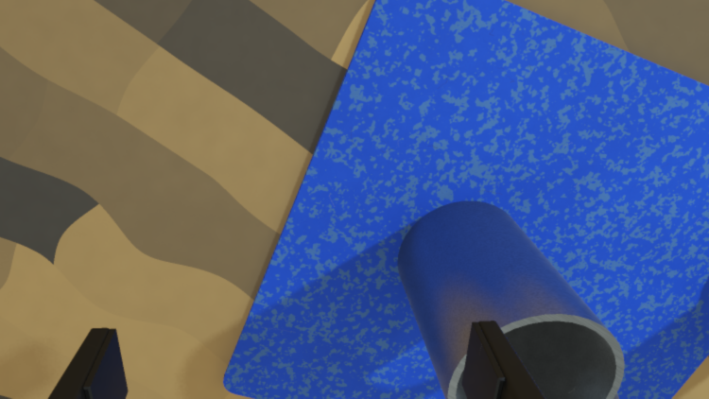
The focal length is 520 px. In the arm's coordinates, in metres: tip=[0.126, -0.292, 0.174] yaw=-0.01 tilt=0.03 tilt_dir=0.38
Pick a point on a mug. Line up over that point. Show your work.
Mug: at (508, 287)
Going straight down, the gripper lands at: (286, 170)
Error right in the picture ≈ 0.079 m
Error up in the picture ≈ -0.018 m
Picture right, in the arm's axes = (cos(yaw), sin(yaw)) = (cos(-0.01), sin(-0.01)) = (1.000, -0.010)
Picture up, in the arm's axes = (-sin(yaw), cos(yaw)) = (0.010, 1.000)
Move = error right × picture right + error up × picture up = 0.079 × (1.000, -0.010) + (-0.018) × (0.010, 1.000) = (0.079, -0.019) m
Goal = tip + move = (0.126, -0.292) + (0.079, -0.019) = (0.205, -0.311) m
Distance to move = √(0.079² + (-0.019)²) = 0.081 m
Lined up before moving (within 0.02 m)? 0.081 ≥ 0.02, so no
